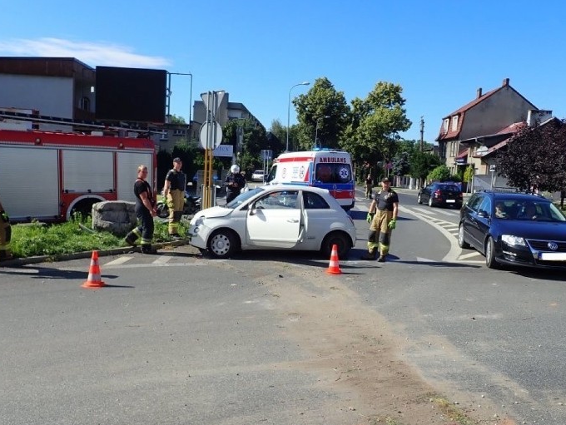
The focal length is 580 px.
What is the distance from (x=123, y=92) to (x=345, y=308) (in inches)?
1116

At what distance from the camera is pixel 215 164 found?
33296 mm

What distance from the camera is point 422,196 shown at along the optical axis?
36046 millimetres

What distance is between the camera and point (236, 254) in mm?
11467

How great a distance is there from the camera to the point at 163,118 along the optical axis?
33.2 meters

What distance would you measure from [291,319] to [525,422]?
10.4ft

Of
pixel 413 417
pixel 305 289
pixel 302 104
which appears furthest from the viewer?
pixel 302 104

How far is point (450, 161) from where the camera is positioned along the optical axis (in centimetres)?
6699

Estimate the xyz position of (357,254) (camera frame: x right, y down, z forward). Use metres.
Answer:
(1.57, 0.88, 12.28)

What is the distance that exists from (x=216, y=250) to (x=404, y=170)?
6370 centimetres

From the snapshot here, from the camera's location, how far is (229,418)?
4180 millimetres

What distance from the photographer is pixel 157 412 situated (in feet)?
14.0

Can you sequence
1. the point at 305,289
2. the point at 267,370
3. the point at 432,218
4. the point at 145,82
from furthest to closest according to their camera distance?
the point at 145,82 > the point at 432,218 > the point at 305,289 > the point at 267,370

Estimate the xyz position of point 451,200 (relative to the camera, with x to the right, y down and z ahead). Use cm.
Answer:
(971, -72, 3350)

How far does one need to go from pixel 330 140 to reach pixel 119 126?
139ft

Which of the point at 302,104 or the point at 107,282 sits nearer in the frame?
the point at 107,282

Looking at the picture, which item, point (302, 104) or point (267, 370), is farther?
point (302, 104)

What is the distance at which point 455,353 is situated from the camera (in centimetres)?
577

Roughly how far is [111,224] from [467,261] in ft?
24.4

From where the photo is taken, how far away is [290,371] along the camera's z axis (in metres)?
5.17

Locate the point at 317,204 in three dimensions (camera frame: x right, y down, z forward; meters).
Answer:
(0.66, -0.16, 11.22)

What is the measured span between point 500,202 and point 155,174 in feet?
30.8

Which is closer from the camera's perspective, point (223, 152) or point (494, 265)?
point (494, 265)
